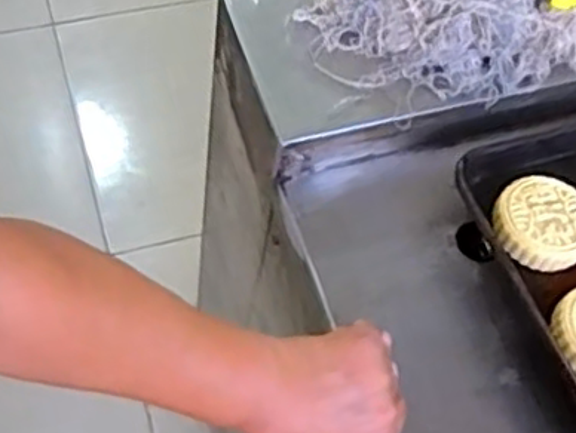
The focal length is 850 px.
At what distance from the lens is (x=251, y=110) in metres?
0.72

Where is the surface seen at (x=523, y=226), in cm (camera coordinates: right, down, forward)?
(17.4, 0.6, 64.5)

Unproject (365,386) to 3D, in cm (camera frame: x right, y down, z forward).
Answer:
(4.6, 10.2, 53.1)

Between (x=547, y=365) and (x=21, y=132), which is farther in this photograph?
(x=21, y=132)

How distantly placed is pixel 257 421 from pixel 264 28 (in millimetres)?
354

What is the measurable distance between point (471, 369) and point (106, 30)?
144.4 centimetres

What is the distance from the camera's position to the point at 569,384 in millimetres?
626

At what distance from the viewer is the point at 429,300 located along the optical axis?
0.66m

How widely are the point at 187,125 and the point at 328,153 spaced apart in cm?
117.7

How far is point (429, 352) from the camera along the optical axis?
2.081ft

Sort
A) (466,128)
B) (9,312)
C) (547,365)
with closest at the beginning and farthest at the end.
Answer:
(9,312), (547,365), (466,128)

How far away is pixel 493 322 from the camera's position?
65.4 cm

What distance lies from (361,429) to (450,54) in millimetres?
319

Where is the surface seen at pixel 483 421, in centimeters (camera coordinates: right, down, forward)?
(13.3, 14.0, 61.1)

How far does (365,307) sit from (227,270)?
0.37 metres

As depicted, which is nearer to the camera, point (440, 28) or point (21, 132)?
point (440, 28)

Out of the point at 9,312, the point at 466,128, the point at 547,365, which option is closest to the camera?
the point at 9,312

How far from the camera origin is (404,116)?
2.247 feet

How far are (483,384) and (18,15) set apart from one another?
5.018 feet

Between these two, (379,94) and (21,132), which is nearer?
(379,94)

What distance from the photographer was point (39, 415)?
135.0 cm

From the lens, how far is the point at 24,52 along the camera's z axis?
71.50 inches

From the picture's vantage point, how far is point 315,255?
0.66 meters
